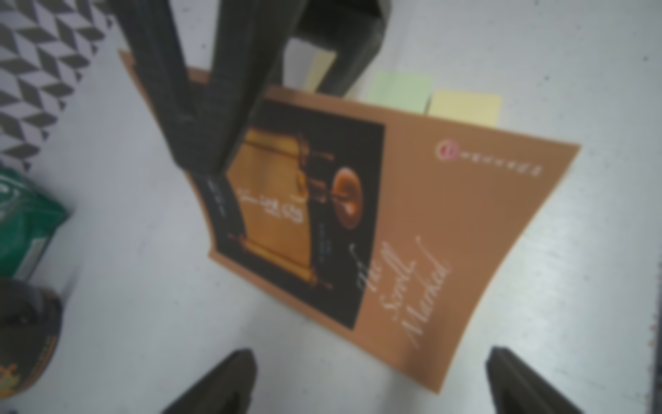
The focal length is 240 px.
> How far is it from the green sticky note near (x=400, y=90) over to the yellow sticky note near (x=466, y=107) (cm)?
5.6
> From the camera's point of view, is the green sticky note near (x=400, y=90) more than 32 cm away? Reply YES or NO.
NO
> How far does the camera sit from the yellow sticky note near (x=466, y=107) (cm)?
18.8
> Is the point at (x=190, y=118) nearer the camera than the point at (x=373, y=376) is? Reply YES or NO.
YES
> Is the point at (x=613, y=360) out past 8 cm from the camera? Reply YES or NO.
YES
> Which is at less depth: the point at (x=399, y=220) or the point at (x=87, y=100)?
point at (x=399, y=220)
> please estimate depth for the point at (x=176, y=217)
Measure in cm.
26.4
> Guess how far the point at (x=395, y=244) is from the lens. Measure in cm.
11.7
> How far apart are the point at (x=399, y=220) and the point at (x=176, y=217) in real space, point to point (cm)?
24.9
